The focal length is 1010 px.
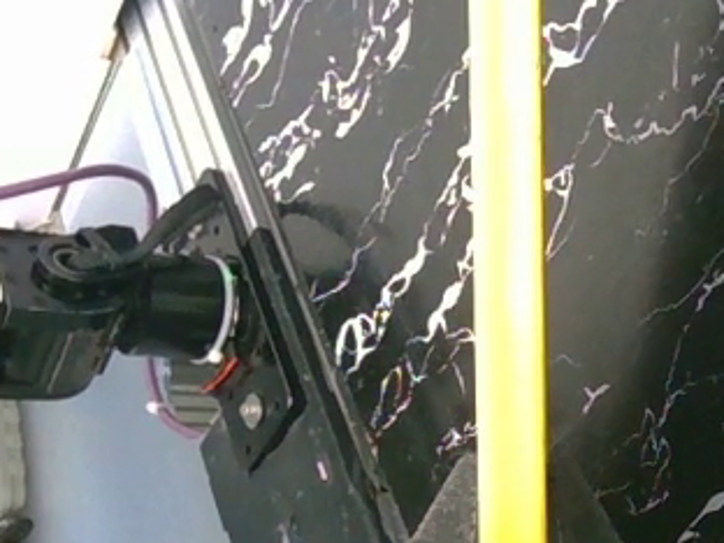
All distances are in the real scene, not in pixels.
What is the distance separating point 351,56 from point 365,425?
19.8cm

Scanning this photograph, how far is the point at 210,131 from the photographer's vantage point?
2.290ft

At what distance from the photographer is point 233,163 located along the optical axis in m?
0.662

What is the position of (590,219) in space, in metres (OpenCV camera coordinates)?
(0.090, -0.021, 0.389)

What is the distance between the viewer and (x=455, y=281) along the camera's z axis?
45.6 cm

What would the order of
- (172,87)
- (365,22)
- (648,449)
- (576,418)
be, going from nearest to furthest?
1. (648,449)
2. (576,418)
3. (365,22)
4. (172,87)

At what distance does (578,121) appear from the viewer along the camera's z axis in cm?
40.3

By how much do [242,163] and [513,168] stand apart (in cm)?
56.9

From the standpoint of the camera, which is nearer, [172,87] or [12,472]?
[172,87]

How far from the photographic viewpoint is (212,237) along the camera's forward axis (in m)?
0.656

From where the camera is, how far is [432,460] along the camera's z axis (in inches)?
17.95

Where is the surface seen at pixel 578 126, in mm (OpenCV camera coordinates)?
(88, -59, 403)

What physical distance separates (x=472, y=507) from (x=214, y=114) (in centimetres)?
60.1

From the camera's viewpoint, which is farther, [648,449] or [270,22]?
[270,22]

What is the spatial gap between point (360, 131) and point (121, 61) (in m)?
0.374

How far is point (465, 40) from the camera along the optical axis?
1.553 feet

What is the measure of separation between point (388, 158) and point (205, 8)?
0.270 metres

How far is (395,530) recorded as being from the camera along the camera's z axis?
0.479 metres

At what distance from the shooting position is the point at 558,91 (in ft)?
1.359

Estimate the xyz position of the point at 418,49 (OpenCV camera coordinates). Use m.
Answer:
(0.030, -0.108, 0.504)

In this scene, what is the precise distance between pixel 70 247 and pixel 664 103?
1.061 feet

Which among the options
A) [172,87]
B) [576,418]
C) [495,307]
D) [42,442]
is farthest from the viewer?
[42,442]

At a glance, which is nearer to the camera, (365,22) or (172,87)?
(365,22)
